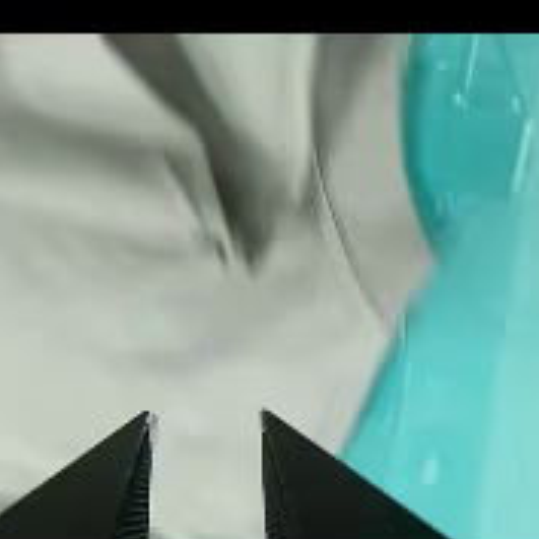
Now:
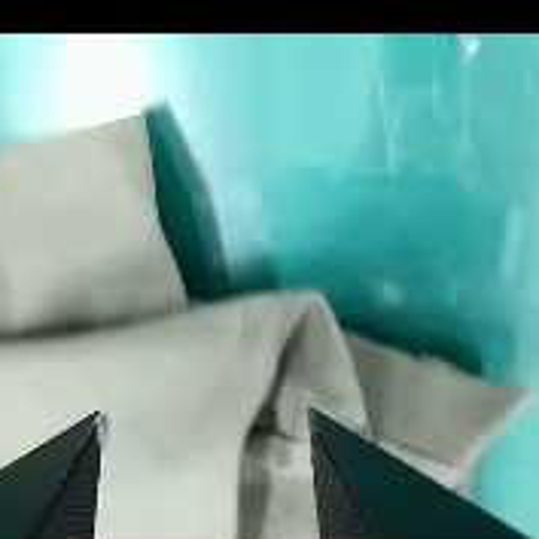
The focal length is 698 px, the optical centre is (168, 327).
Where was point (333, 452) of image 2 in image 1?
on the gripper
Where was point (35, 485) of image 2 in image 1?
on the gripper
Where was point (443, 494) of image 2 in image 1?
on the gripper
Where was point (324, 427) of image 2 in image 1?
on the gripper
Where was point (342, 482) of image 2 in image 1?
on the gripper
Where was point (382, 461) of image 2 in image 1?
on the gripper
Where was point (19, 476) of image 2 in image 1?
on the gripper
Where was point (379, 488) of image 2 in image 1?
on the gripper
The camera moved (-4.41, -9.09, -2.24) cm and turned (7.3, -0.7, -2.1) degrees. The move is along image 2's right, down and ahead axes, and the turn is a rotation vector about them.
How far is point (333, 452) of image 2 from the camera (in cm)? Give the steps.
In image 1: it moves with the camera, so can't triangulate
Depth by eye ~ 14.1 cm
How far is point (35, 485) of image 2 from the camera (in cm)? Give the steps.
In image 1: it moves with the camera, so can't triangulate
Depth by eye ~ 12.5 cm
